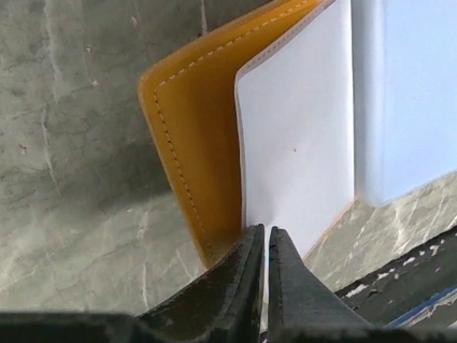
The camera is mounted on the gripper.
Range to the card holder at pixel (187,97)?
Somewhere near 114 millimeters.

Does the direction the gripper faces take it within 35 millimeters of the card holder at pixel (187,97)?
no

